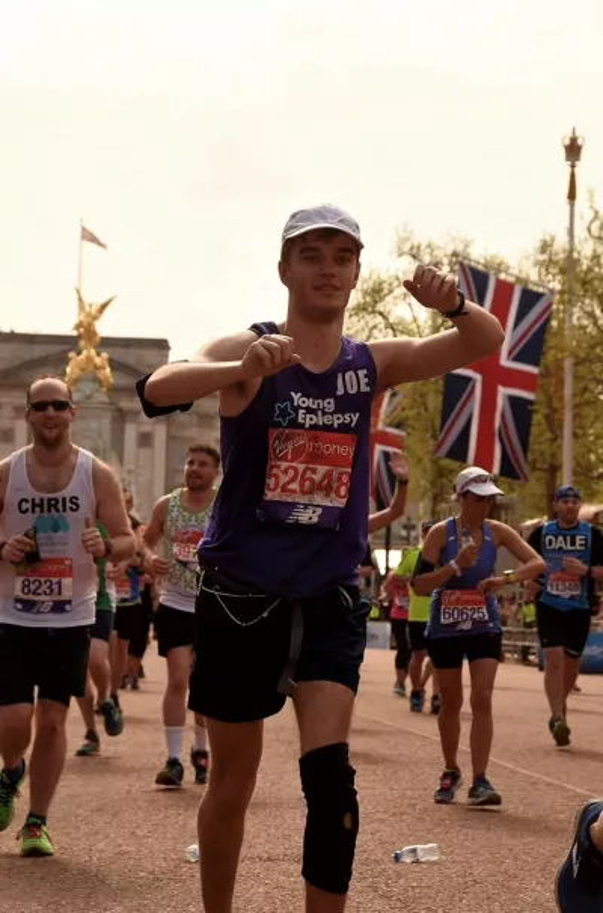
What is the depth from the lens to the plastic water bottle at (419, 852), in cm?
907.8
